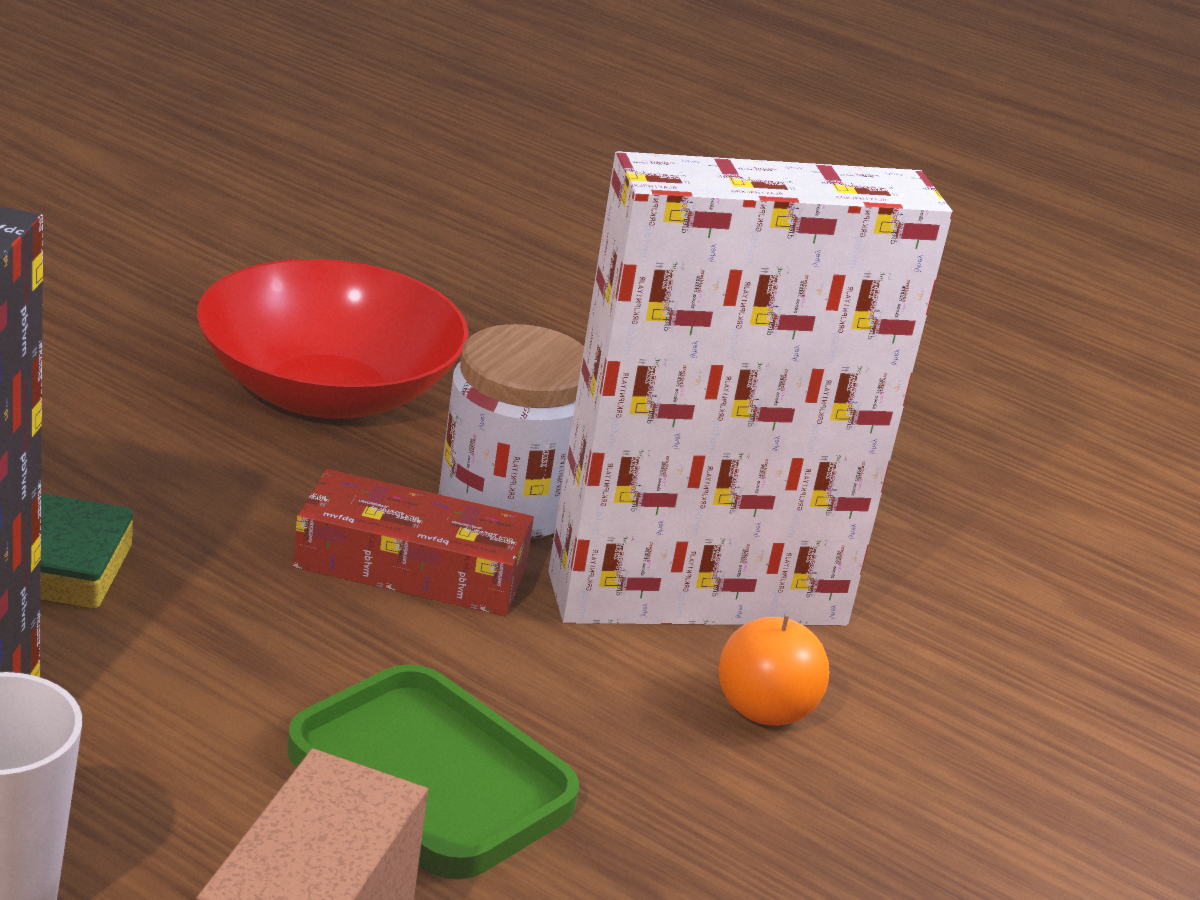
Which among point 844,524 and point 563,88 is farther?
point 563,88

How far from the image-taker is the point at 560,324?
5.043 feet

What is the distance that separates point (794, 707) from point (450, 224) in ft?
2.18

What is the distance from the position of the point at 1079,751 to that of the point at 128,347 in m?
0.69

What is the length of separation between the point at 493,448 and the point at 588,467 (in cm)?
10.2

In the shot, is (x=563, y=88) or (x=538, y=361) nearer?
(x=538, y=361)

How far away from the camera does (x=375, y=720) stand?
1.10m

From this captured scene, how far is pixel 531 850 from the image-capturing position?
3.402 feet

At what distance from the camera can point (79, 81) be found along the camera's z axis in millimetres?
1802

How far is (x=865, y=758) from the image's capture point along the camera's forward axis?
1141 millimetres

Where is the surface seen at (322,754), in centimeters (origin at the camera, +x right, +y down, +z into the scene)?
(-12.7, 14.0, 94.3)

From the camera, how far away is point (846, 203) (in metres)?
1.10

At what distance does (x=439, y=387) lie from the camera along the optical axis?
1429 millimetres

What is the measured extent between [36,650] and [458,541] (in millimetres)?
263

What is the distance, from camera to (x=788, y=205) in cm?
108.9

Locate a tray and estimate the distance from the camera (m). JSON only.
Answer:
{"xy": [449, 756], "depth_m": 1.086}

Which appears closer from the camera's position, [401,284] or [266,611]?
[266,611]

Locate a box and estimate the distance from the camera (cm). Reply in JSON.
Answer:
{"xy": [741, 387], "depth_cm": 114.4}

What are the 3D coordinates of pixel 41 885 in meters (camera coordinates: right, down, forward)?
(-0.249, 0.195, 0.918)
